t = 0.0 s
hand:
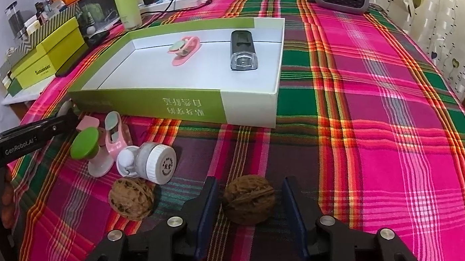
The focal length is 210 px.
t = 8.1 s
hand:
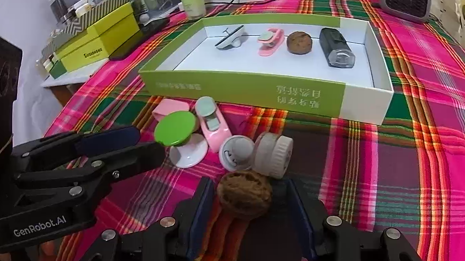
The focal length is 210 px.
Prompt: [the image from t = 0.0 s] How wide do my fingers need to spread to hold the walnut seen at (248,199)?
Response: Best guess: 2.9 centimeters.

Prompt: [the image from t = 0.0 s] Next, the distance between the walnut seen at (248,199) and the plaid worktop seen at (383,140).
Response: ~11.7 centimeters

